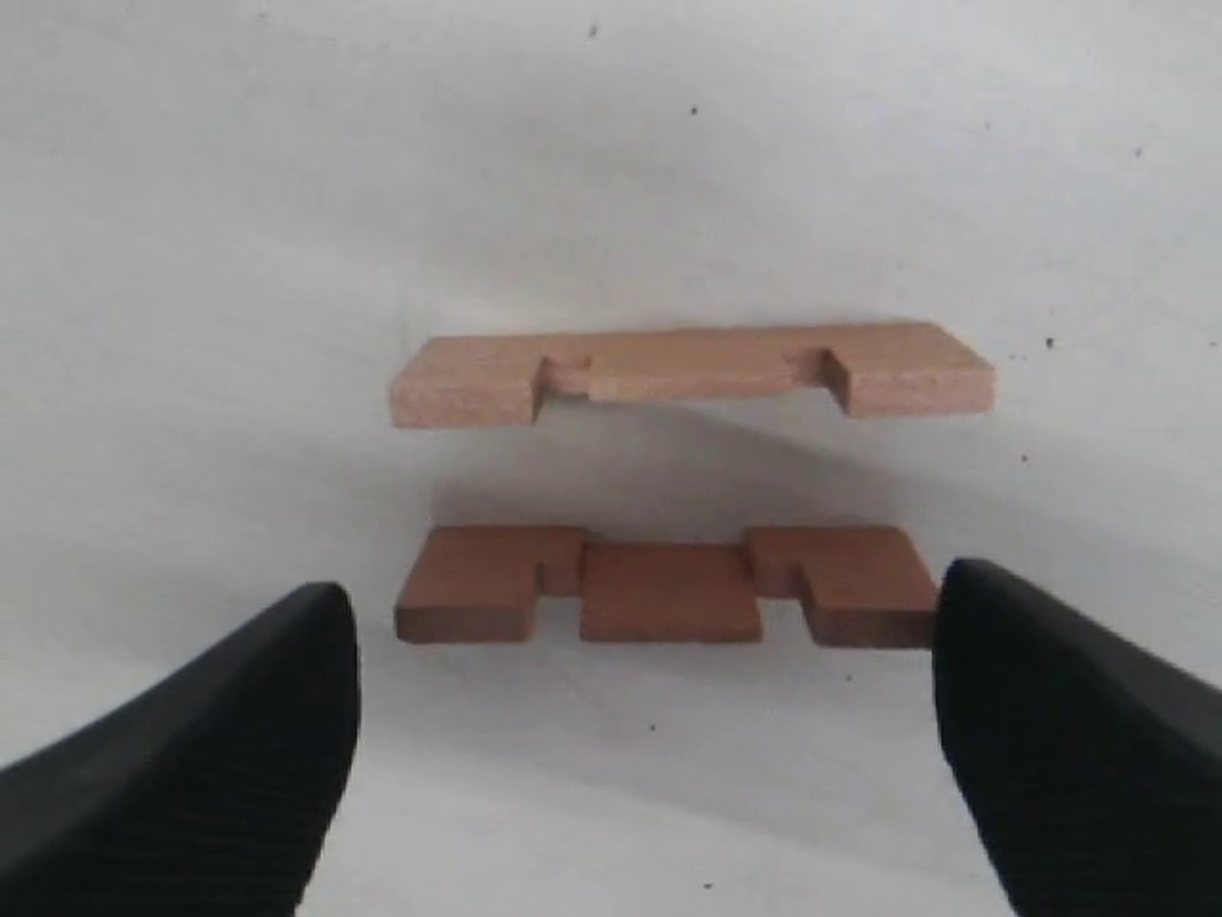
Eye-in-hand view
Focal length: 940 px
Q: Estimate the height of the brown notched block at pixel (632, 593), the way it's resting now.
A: I'd say 2 cm.
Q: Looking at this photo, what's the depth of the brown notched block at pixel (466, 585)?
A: 13 cm from the camera.
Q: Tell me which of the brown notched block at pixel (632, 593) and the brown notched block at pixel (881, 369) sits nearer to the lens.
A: The closer one is the brown notched block at pixel (881, 369).
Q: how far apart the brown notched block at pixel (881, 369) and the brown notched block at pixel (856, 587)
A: Just about 3 cm.
